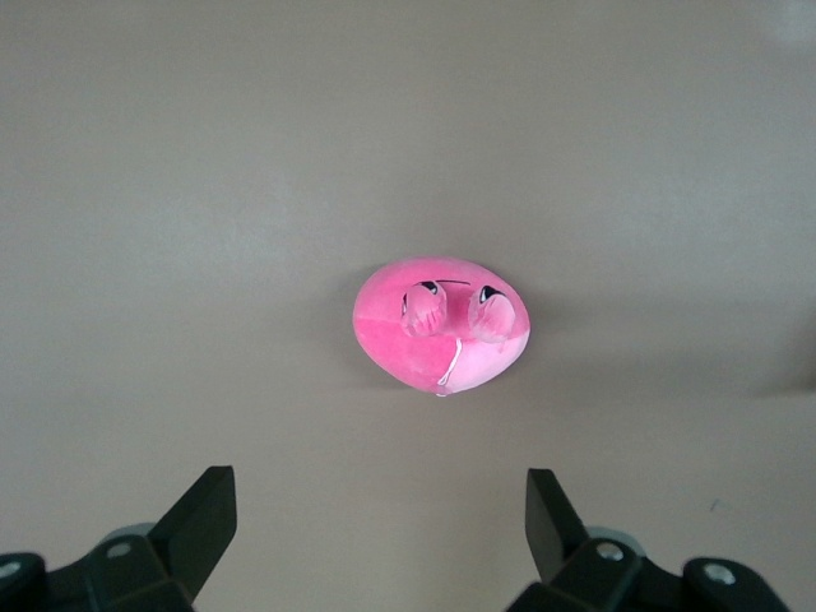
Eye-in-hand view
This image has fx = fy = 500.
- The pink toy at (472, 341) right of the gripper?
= yep
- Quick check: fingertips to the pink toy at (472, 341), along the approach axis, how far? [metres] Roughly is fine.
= 0.32
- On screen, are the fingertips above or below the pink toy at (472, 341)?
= below
